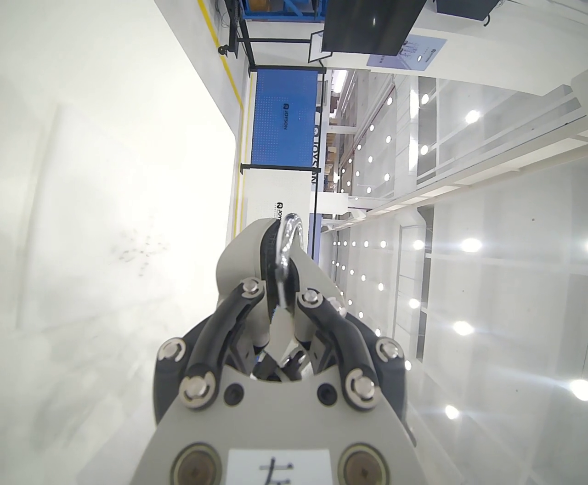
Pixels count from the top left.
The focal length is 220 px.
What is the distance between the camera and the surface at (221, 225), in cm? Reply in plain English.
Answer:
In this image, the depth of the surface at (221, 225) is roughly 65.0cm.
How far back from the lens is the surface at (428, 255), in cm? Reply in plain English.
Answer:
The surface at (428, 255) appears at a camera distance of 717.6cm.
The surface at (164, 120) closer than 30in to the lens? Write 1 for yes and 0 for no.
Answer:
1
